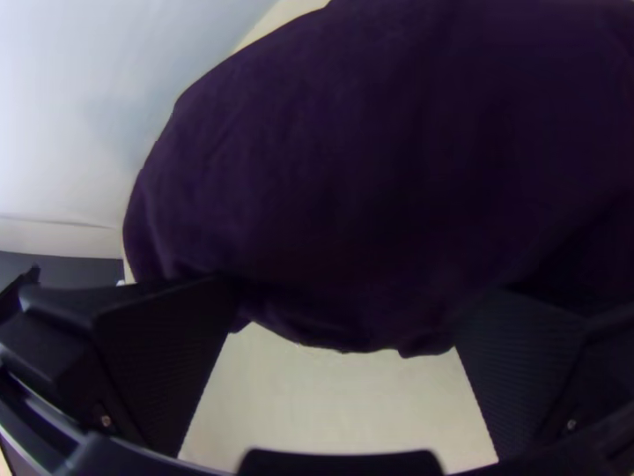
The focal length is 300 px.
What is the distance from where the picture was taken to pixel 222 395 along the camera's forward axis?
0.957ft

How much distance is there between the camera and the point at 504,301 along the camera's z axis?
64mm

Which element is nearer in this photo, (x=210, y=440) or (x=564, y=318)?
(x=564, y=318)

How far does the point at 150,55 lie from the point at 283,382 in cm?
48.2

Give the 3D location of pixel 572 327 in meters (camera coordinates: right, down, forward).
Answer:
(0.047, 0.019, 0.040)

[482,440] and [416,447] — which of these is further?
[416,447]

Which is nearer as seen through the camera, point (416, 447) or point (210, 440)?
point (416, 447)

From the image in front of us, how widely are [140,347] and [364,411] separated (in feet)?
0.484

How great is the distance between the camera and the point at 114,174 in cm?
66.4

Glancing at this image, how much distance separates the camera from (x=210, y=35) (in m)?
0.361

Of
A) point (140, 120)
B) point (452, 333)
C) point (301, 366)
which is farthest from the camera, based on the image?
point (140, 120)

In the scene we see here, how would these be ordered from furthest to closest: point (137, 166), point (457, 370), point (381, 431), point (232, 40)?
1. point (137, 166)
2. point (232, 40)
3. point (381, 431)
4. point (457, 370)

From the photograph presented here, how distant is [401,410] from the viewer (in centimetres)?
14.3

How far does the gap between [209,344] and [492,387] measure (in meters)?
0.082

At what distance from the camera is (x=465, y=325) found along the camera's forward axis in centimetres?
8.4

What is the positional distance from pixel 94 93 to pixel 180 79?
0.178 m

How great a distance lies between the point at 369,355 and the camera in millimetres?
158

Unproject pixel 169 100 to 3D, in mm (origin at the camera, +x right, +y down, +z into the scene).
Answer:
(-281, -244, 473)

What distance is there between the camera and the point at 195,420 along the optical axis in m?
0.371

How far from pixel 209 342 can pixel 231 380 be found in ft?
0.748

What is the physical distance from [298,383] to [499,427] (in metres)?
0.162

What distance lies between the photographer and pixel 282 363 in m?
0.213

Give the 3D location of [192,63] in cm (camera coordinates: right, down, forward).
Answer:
(-21.2, -27.6, 40.6)
